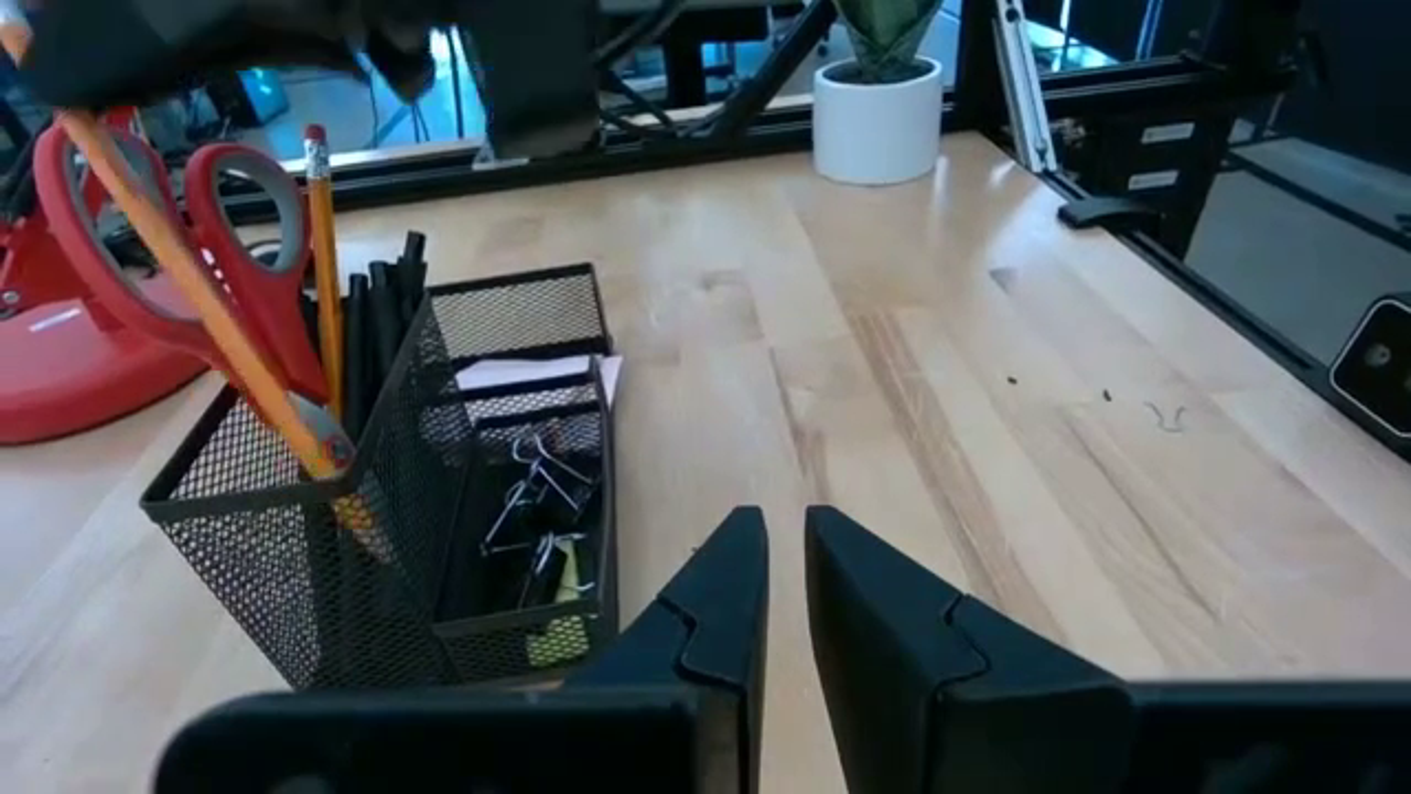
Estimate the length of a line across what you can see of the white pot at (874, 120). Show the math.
Real size ≈ 9.5 cm
Opposite edges: (814, 121), (940, 121)
Size in pixels = 940 - 814 = 126 px
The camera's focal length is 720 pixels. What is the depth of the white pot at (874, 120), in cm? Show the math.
Distance from the camera = focal length * real size / size in pixels = 720 * 9.5 / 126 = 54.3 cm
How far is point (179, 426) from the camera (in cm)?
38.0
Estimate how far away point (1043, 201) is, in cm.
49.6
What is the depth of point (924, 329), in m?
0.38
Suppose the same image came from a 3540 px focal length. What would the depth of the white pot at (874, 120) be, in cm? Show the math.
Distance from the camera = focal length * real size / size in pixels = 3540 * 9.5 / 126 = 266.9 cm
